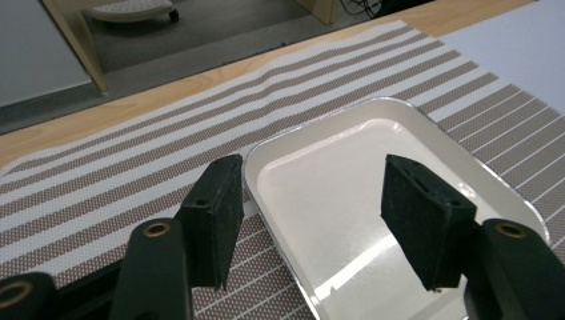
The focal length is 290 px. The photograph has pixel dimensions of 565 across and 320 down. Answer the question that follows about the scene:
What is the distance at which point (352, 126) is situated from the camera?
0.781 feet

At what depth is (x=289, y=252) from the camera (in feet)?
0.574

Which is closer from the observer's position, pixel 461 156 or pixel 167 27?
pixel 461 156

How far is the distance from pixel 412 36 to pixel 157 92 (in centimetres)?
28.9

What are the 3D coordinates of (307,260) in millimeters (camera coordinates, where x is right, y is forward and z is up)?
(14, 172, -60)

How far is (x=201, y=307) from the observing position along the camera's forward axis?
15.8 cm

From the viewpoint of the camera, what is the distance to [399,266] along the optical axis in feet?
0.560

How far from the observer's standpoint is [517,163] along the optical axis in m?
0.219

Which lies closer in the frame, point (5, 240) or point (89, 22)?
point (5, 240)

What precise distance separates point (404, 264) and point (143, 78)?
1.339 m

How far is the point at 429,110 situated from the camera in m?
0.254

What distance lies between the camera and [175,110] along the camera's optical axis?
0.262m

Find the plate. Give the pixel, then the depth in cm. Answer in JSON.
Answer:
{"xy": [372, 154], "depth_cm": 22.3}

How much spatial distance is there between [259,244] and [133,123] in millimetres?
162

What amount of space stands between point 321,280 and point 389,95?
18.1cm

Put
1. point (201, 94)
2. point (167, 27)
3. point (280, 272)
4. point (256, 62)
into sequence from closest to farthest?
point (280, 272) < point (201, 94) < point (256, 62) < point (167, 27)

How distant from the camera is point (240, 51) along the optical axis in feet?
4.513

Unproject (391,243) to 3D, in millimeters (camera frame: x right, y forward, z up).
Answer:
(67, 179, -52)
